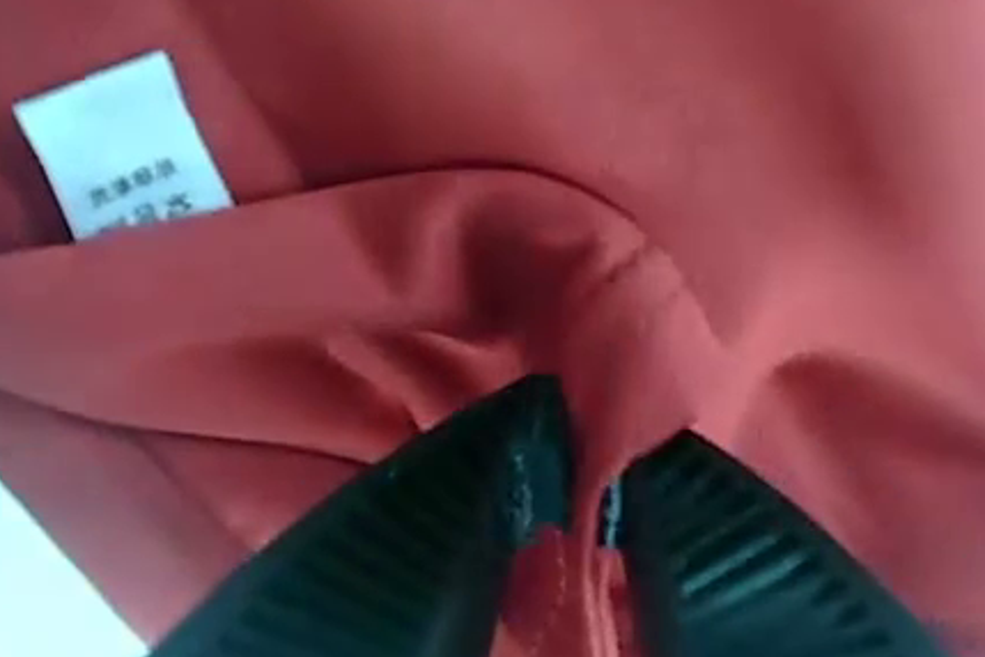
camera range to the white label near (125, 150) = 127 millimetres
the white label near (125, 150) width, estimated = 19 millimetres
